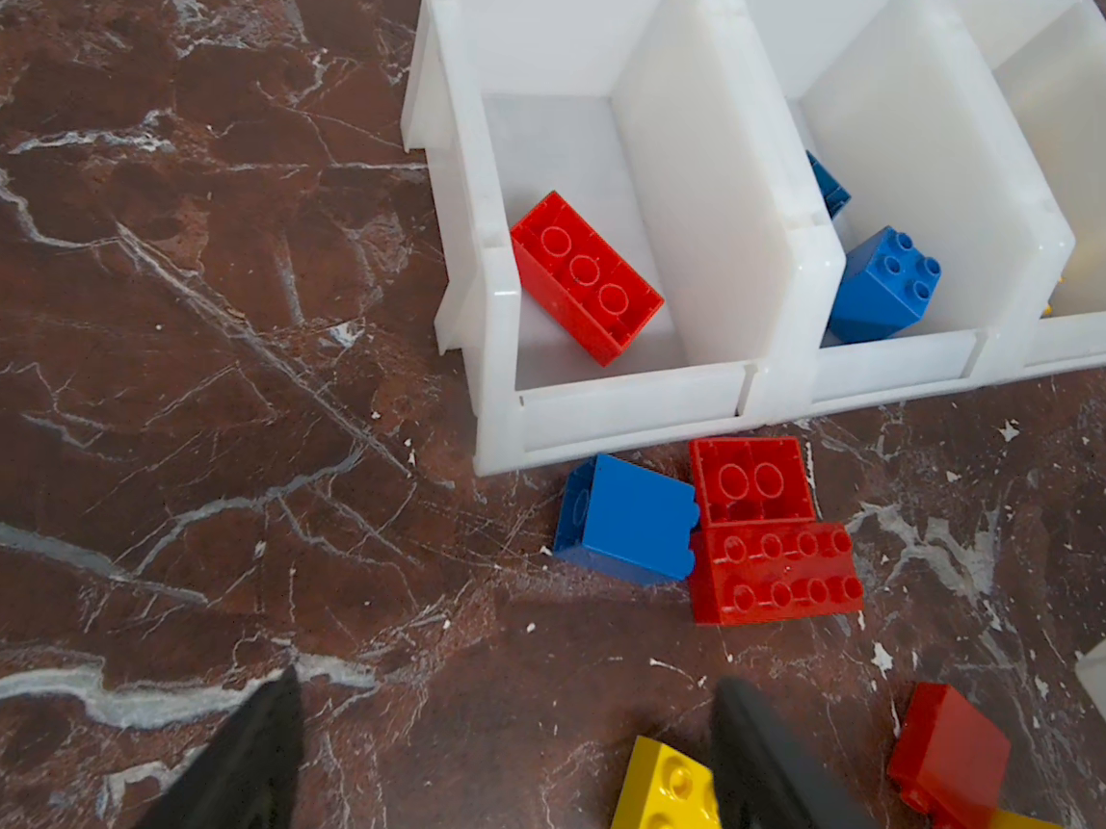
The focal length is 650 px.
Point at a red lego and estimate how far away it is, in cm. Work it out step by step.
Pixel: (581, 283)
Edge pixels: (521, 220), (636, 335)
Apparent span = √((636 - 521)² + (335 - 220)²) = 163 px
Actual span ≈ 6.5 cm
Distance from the camera = focal length × actual span / apparent span = 650 × 6.5 / 163 = 25.9 cm
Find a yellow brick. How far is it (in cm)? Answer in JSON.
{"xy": [665, 828], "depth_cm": 20.3}
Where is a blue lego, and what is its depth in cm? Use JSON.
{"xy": [626, 511], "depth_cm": 22.6}
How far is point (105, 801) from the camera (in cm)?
18.7
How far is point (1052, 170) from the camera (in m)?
0.361
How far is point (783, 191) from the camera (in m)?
0.233
